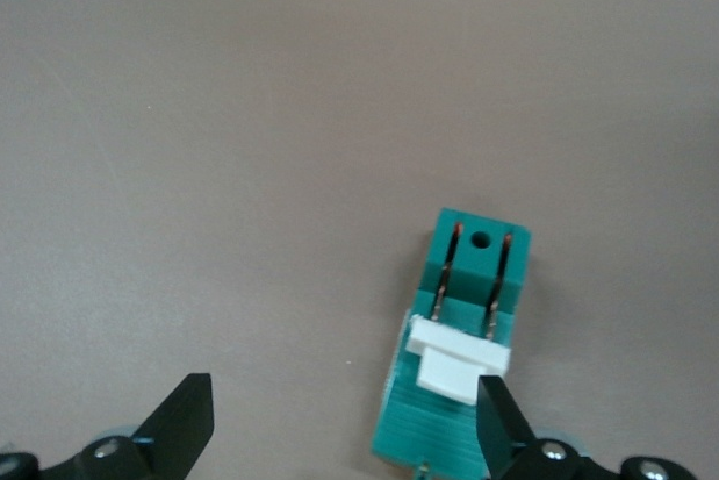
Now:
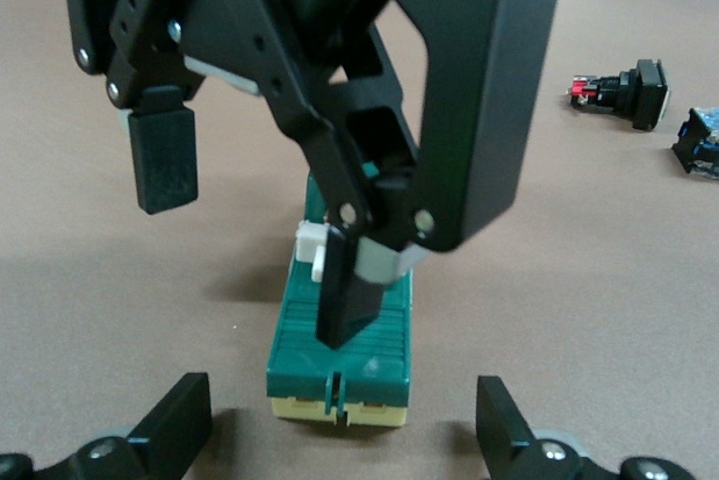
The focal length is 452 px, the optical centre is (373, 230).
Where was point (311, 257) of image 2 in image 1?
[420, 354]
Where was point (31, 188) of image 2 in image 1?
[189, 180]
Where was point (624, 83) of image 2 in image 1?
out of view
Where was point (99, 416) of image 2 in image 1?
[247, 424]
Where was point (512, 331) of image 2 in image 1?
[592, 418]
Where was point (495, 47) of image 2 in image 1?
moved
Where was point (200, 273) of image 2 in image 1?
[323, 300]
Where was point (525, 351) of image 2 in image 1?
[599, 441]
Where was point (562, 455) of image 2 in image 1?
on the gripper
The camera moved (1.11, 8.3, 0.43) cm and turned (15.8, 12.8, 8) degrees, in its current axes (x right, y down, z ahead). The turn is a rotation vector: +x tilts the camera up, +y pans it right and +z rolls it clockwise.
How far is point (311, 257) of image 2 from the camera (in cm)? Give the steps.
Same point in image 1: (420, 354)
Lens distortion: small
With the camera's turn undone = (420, 354) rotated by (-15.8, -12.8, -8) degrees = (346, 501)
Disparity in y = 501 - 257 = 244 px
Pixels from centre = 501 - 230 = 271 px
Depth = (focal length * move down - pixels from centre * move ahead) / disparity = (452 * 8.3 - 271 * 0.43) / 244 = (3751.6 - 116.53) / 244 = 3635.07 / 244 = 14.9 cm
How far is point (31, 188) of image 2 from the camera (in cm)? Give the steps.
Same point in image 1: (189, 180)
Lens distortion: small
With the camera's turn undone = (189, 180) rotated by (-15.8, -12.8, -8) degrees = (56, 346)
Disparity in y = 346 - 188 = 158 px
Pixels from centre = 346 - 230 = 116 px
Depth = (focal length * move down - pixels from centre * move ahead) / disparity = (452 * 8.3 - 116 * 0.43) / 158 = (3751.6 - 49.88) / 158 = 3701.72 / 158 = 23.4 cm
